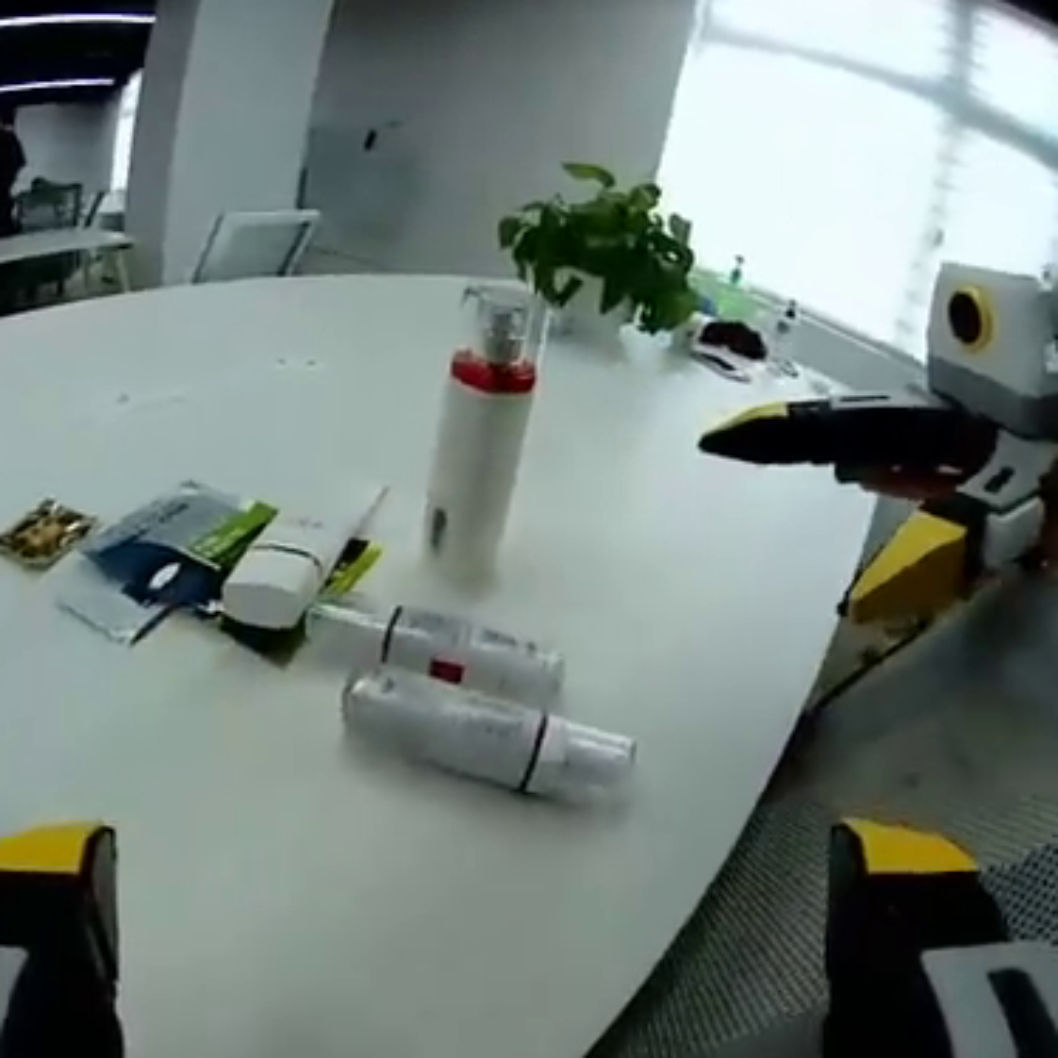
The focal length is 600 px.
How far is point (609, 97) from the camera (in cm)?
206.9
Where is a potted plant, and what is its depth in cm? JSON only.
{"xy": [615, 239], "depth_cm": 89.9}
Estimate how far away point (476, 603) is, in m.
0.348
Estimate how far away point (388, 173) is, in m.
2.856
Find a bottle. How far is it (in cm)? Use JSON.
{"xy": [533, 751], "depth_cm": 23.1}
